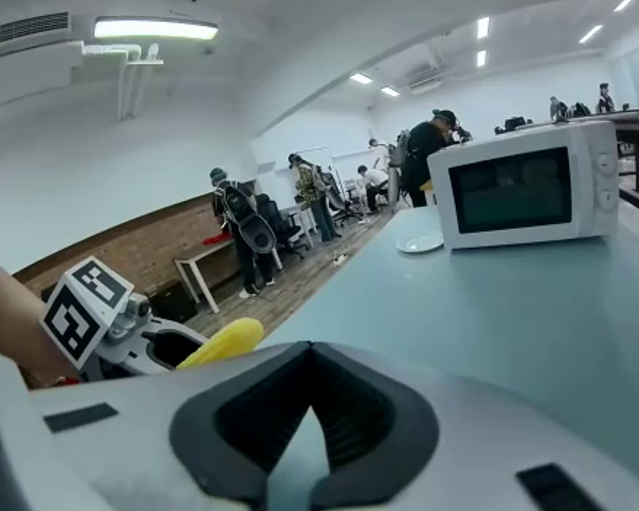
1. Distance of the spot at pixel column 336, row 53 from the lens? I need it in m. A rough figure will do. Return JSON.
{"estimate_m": 1.9}
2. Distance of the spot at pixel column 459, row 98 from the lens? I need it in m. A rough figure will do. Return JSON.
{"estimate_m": 4.5}
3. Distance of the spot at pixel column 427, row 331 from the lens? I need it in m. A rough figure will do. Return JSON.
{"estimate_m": 0.3}
